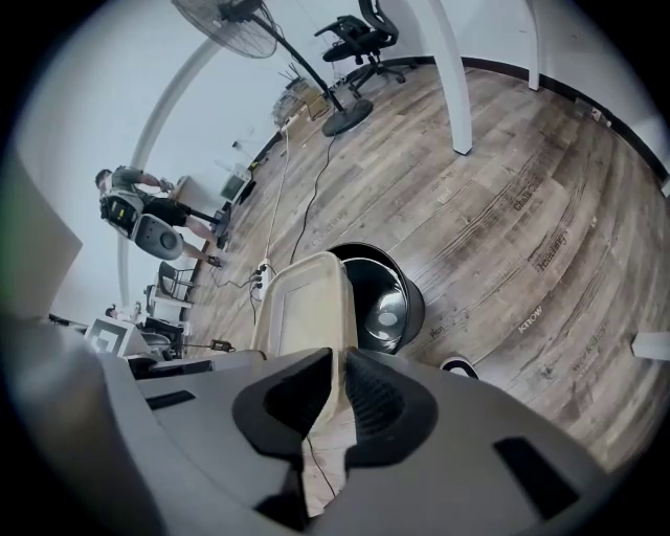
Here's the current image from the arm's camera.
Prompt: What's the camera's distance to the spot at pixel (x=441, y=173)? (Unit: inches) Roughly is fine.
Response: 18 inches

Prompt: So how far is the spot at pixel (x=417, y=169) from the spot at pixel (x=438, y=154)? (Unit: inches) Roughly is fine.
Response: 4 inches

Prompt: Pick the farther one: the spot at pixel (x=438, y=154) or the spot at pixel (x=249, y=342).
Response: the spot at pixel (x=249, y=342)

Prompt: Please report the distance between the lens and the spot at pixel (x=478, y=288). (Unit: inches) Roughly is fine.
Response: 14 inches

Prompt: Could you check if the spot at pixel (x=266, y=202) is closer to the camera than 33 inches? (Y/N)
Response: N

